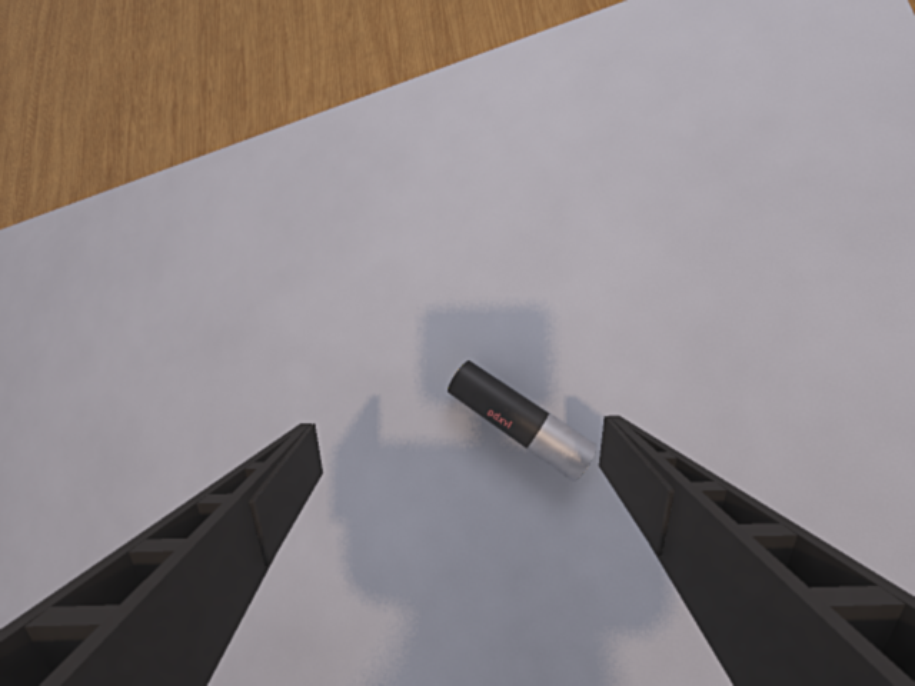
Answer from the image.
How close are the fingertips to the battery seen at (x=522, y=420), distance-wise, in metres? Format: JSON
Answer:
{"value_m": 0.045}
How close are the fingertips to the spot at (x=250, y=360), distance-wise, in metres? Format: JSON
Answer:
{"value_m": 0.157}
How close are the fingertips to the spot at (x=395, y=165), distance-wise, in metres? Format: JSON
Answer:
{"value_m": 0.166}
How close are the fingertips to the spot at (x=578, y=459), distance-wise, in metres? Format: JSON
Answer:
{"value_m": 0.057}
